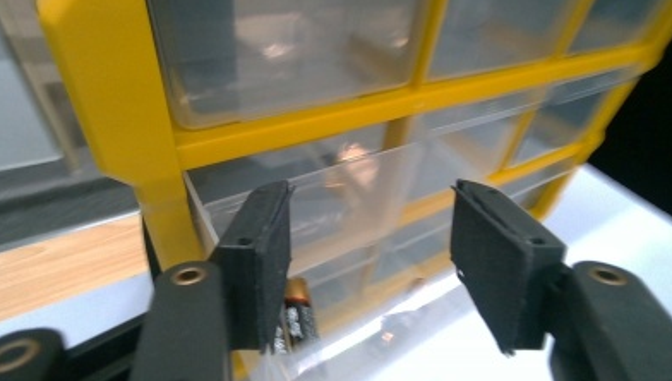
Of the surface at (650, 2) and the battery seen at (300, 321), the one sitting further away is the surface at (650, 2).
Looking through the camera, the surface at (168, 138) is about 12.4 cm away.
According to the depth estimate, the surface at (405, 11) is 16.2 cm from the camera.
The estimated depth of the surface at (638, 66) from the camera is 30.3 cm.
